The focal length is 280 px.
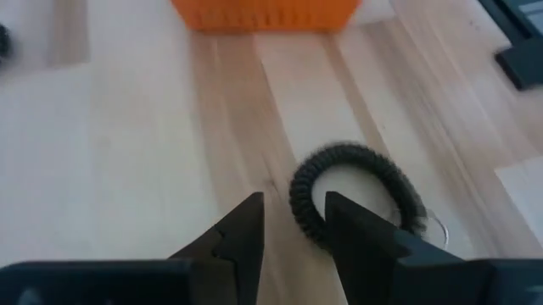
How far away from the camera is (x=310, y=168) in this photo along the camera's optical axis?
0.400ft

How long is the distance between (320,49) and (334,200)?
0.097m

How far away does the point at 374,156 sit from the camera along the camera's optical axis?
122mm

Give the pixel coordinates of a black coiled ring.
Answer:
[361,183]

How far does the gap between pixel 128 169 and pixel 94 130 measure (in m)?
0.029

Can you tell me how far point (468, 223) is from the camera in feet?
0.390

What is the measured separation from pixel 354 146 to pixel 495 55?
0.109 m

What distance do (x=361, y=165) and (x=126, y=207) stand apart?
0.347 ft

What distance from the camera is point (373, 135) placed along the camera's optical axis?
135 millimetres

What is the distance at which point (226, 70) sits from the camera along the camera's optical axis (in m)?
0.149

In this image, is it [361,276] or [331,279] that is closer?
[361,276]

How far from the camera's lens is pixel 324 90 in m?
0.145

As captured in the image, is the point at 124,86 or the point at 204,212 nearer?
the point at 204,212

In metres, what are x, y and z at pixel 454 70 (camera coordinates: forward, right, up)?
(0.152, 0.101, 0.047)

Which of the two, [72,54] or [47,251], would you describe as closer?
[47,251]

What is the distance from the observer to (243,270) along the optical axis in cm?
6.5

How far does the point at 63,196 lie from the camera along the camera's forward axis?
0.121m

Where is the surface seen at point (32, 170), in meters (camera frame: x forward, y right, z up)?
(0.126, -0.111, -0.007)
